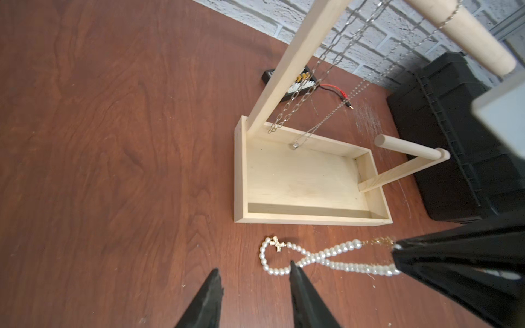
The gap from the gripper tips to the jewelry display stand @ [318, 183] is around 28 cm.
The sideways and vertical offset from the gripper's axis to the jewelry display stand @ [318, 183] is 11 cm to the right and 9 cm down.
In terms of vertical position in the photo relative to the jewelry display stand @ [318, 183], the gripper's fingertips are further down.
